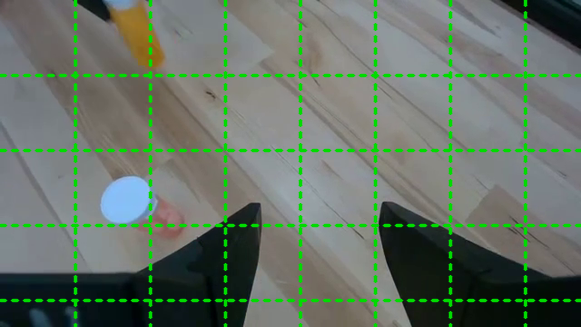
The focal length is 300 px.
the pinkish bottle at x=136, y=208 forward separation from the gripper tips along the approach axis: 4.0 cm
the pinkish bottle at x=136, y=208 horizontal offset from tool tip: left by 9.2 cm
